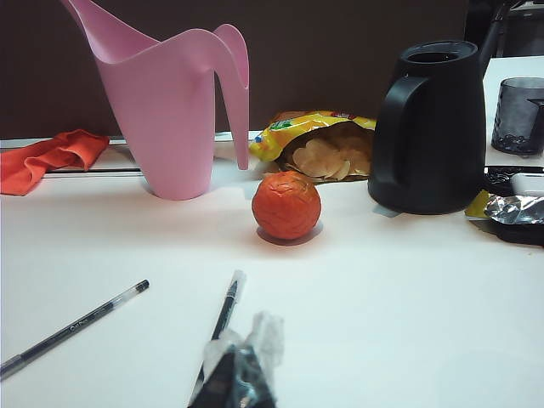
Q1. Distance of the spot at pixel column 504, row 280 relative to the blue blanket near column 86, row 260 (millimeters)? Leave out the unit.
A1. can't see any blue blanket

Q2. Give the pixel coordinates of the black jug.
A2. column 433, row 127

Q3. Can you see an open yellow crisp bag? Answer yes or no.
A3. yes

